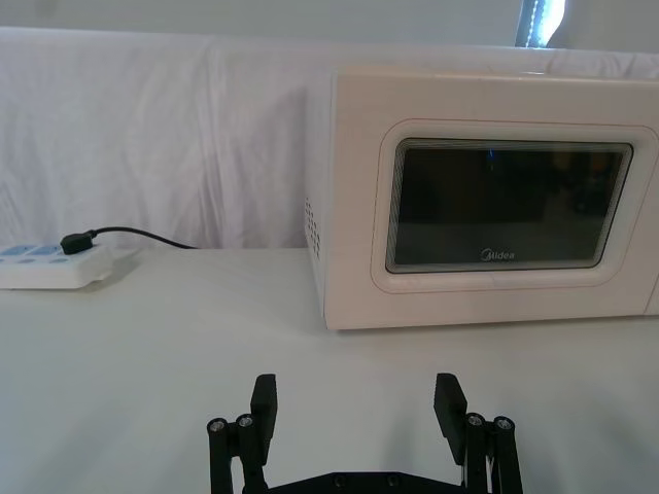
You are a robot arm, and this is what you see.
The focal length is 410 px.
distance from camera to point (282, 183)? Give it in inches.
26.2
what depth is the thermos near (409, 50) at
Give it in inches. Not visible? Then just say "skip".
skip
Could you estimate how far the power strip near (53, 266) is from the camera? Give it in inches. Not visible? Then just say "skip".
18.7
